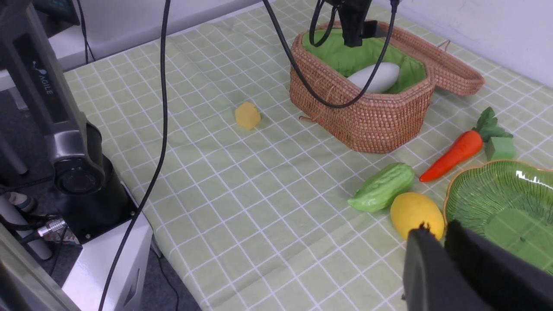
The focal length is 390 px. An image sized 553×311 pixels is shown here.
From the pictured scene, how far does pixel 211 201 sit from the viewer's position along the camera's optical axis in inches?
25.41

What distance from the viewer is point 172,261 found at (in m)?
0.58

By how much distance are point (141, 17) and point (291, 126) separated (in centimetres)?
56.7

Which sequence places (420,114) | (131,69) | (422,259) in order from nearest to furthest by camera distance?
(422,259)
(420,114)
(131,69)

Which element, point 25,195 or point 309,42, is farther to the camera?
point 25,195

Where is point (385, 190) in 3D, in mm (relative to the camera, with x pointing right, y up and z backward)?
(152, -42, -591)

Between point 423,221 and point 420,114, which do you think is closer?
point 423,221

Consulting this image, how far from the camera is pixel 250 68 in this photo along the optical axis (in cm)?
90.6

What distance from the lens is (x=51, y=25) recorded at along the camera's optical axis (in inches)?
37.19

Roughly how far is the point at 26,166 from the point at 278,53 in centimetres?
139.7

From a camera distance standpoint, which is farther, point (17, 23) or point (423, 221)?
point (423, 221)

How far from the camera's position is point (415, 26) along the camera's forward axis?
101.0 centimetres

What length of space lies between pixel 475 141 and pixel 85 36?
906 mm

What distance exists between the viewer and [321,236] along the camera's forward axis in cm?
59.5

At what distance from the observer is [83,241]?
23.75 inches

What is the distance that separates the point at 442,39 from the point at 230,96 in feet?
1.78

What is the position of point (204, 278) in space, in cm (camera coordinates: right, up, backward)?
(-11.3, -16.4, -55.4)

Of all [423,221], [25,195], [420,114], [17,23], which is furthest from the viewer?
[25,195]

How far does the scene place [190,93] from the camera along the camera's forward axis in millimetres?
848

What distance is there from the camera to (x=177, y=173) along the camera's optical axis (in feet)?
2.26

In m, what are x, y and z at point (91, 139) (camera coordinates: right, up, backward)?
(-0.267, 0.032, -0.544)

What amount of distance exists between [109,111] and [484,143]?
73.0 cm

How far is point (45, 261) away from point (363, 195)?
4.399ft
